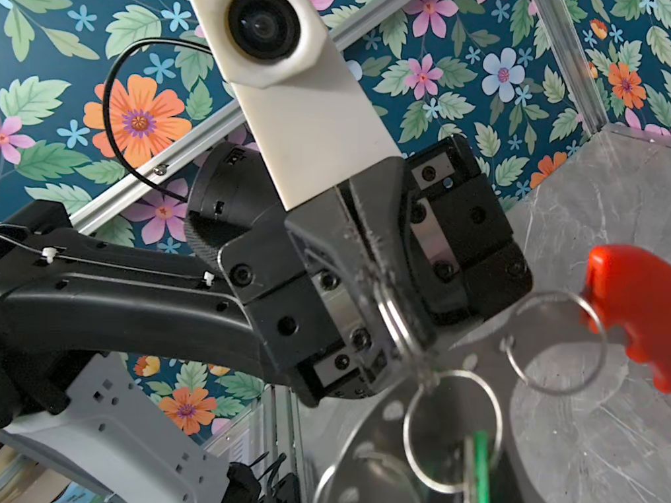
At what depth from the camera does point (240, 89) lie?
15.9 centimetres

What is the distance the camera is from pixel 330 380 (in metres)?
0.178

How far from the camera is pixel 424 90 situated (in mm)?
740

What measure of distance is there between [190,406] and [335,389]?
76.5 centimetres

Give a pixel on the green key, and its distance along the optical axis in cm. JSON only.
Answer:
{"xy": [478, 486], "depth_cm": 7.8}

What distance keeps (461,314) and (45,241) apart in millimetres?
292

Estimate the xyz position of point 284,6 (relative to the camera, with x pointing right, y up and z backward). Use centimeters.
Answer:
(-1.5, 7.4, -14.8)

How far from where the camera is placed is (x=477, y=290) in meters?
0.169

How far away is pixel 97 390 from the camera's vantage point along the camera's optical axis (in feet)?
1.389

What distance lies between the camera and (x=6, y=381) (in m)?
0.365

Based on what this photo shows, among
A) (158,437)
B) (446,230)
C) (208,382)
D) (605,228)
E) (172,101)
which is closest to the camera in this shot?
(446,230)

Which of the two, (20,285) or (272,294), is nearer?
(272,294)

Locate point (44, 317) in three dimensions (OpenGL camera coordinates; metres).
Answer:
(-0.163, -0.034, -0.327)

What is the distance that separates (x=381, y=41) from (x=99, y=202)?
466 mm

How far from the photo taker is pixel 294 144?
0.162 metres

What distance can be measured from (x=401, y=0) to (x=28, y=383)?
2.010 feet

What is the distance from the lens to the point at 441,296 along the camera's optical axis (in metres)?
0.158

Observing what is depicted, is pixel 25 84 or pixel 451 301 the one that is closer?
pixel 451 301
